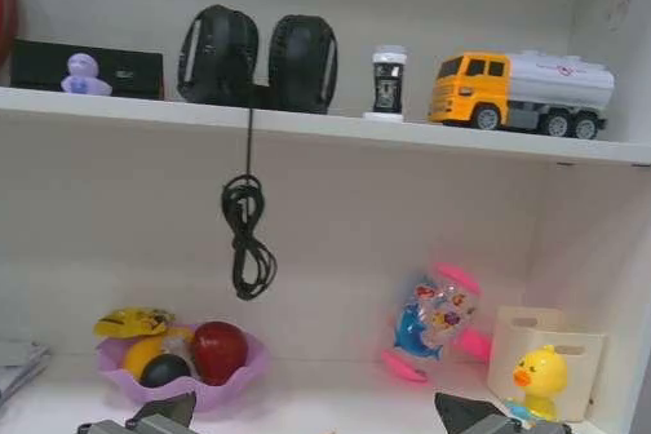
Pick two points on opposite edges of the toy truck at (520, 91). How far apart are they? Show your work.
True size ≈ 20.0 cm
Edges: (435, 84), (608, 100)
Apparent size = sqrt((608 - 435)^2 + (100 - 84)^2) = 174 px
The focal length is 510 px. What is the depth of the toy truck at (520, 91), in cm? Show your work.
Depth = focal length * true size / apparent size = 510 * 20.0 / 174 = 58.6 cm
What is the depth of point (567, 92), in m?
0.568
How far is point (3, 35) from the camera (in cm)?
57.8
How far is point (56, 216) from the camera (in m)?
0.693
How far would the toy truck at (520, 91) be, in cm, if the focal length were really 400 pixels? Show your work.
Depth = focal length * true size / apparent size = 400 * 20.0 / 174 = 46.0 cm
